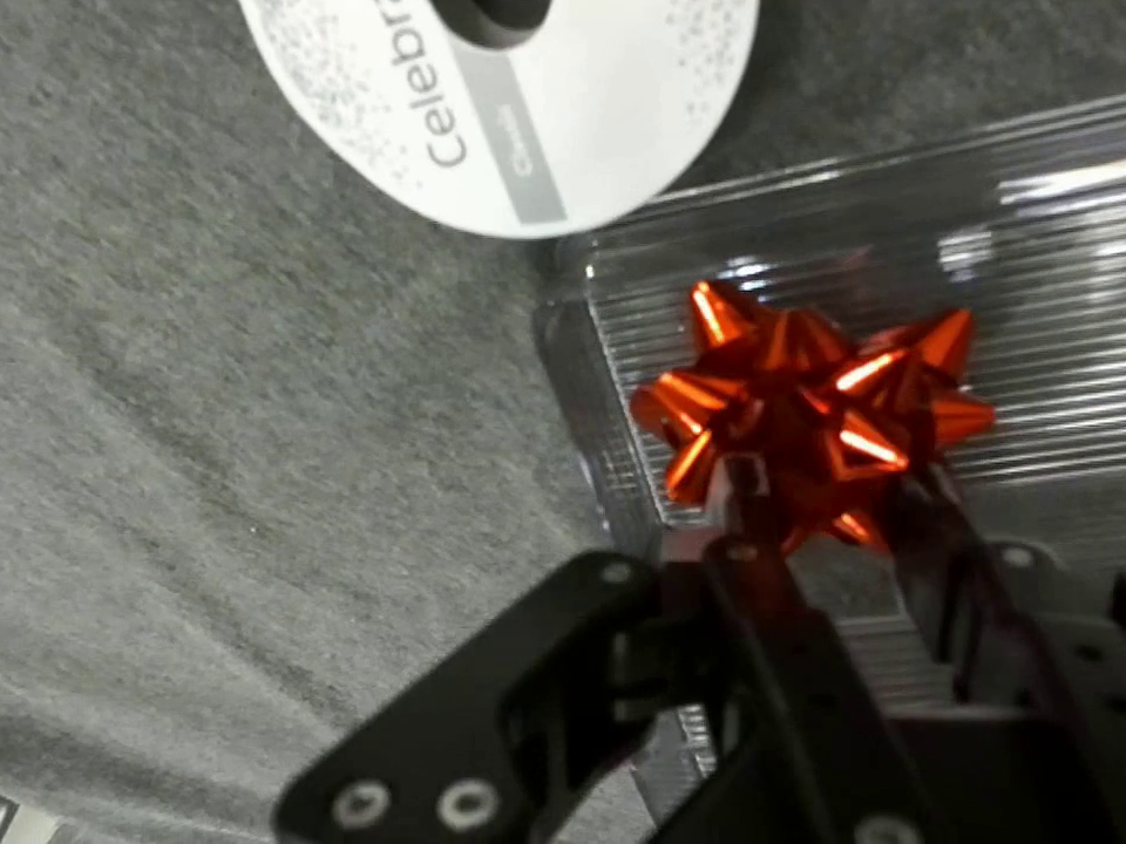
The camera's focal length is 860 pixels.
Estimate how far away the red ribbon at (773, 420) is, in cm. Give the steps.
Actual size ~ 6.4 cm
Edges: (631, 403), (956, 443)
Apparent size = sqrt((956 - 631)**2 + (443 - 403)**2) = 327 px
Distance from the camera = focal length * actual size / apparent size = 860 * 6.4 / 327 = 16.8 cm
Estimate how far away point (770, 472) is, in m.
0.161
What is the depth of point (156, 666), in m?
0.274
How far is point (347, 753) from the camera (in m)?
0.086
